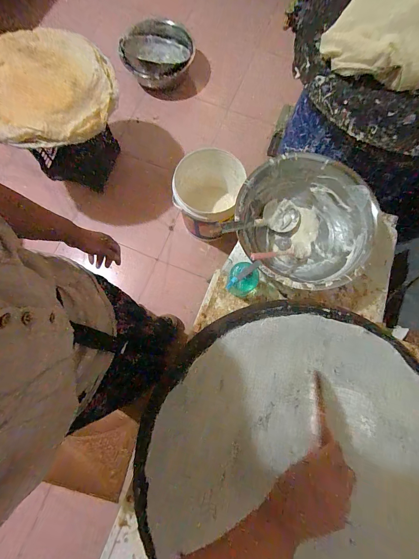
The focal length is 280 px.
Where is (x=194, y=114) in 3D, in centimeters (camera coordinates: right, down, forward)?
(-9.0, -100.5, 171.2)

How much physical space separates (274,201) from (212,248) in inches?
24.26

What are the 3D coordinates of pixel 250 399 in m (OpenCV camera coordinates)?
(0.071, 0.208, 0.484)

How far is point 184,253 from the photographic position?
148.7 centimetres

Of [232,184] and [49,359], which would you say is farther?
[232,184]

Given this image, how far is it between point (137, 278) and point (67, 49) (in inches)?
37.27

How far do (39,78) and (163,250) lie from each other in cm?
83.5

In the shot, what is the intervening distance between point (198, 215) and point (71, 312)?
77.3 centimetres

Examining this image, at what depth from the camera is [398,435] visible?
1.552 feet

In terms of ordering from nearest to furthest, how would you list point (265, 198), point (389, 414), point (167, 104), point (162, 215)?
1. point (389, 414)
2. point (265, 198)
3. point (162, 215)
4. point (167, 104)

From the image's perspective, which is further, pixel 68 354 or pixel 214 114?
pixel 214 114

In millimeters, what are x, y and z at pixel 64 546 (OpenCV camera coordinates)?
(-345, 633, 666)

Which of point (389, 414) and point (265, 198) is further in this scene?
point (265, 198)

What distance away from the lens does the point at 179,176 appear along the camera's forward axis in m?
1.431

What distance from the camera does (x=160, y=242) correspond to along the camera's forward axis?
1491mm

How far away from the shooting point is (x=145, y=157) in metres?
1.551

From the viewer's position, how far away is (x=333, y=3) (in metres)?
0.981

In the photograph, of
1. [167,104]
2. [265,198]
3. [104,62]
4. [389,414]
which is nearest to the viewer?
[389,414]

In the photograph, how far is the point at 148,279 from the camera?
56.85 inches

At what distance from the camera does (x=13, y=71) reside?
3.371 ft

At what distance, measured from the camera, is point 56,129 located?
3.506 feet

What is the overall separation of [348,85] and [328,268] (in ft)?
1.593

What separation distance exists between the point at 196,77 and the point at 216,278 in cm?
136.2
